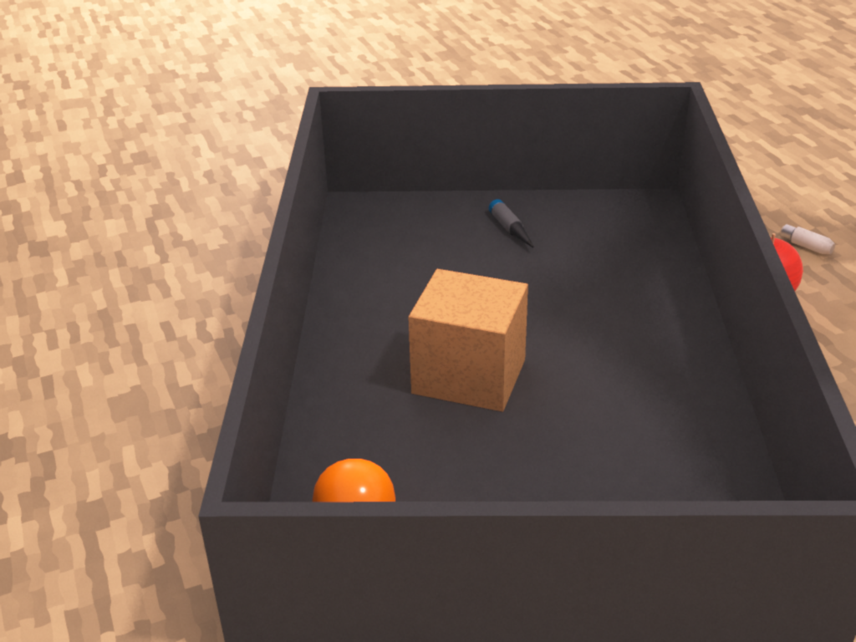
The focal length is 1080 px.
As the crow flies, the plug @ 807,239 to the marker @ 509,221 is 29.1cm.
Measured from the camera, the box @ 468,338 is 83.7cm away.
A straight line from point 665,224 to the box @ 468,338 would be 35.4cm long.
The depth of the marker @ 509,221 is 108.1cm.
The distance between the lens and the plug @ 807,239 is 105.1cm.
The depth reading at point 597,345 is 93.8cm.
